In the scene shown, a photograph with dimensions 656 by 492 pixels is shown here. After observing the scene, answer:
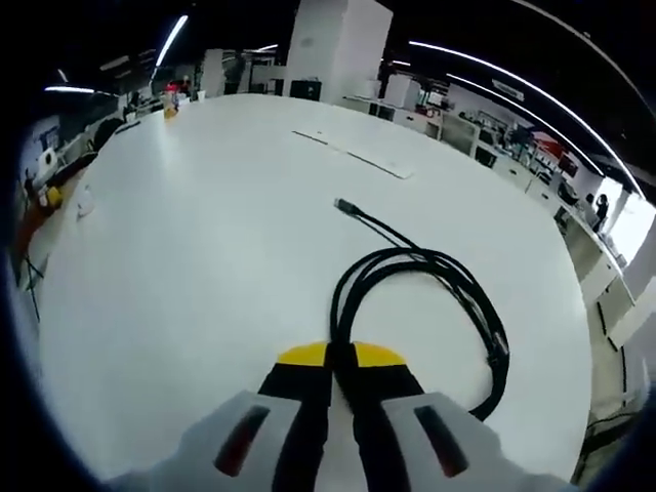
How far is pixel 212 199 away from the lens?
0.722 feet

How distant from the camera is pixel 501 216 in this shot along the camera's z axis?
0.347 meters

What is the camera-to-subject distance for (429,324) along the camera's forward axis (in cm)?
15.3

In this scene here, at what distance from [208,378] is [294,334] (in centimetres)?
6.6

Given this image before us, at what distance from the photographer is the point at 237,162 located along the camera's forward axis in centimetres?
29.9

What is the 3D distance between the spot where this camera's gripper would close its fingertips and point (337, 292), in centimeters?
4.1

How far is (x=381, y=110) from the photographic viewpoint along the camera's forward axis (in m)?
2.565

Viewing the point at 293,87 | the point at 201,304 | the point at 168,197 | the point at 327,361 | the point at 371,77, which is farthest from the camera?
the point at 371,77

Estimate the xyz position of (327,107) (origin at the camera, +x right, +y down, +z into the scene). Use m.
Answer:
(-0.064, -0.733, 0.934)

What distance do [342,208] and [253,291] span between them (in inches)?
5.52

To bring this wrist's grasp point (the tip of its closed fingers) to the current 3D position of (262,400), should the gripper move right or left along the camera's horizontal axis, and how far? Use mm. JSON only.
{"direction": "left", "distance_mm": 39}

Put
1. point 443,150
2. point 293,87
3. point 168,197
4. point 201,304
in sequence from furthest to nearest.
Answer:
point 293,87, point 443,150, point 168,197, point 201,304

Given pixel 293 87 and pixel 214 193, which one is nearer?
pixel 214 193

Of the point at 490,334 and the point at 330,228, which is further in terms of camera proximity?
the point at 330,228

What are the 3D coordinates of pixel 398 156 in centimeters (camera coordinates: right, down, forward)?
(13.2, -21.2, 44.6)

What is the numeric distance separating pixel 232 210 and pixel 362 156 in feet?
0.924

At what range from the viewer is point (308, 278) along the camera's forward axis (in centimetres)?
16.7

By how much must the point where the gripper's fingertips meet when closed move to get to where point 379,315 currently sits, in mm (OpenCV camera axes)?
(18, -7, 26)

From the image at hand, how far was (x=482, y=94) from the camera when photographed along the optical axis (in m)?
3.817

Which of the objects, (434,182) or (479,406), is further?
(434,182)

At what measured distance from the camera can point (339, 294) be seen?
0.158 m

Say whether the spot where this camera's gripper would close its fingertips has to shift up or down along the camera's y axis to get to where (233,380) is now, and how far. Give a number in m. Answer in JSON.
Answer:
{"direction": "down", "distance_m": 0.023}

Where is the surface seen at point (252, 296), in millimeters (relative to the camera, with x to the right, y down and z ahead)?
(-63, 34, 145)

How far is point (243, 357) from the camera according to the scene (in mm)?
113

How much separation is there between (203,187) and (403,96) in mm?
2490

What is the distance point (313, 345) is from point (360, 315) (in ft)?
0.177

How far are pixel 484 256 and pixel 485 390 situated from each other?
0.173 m
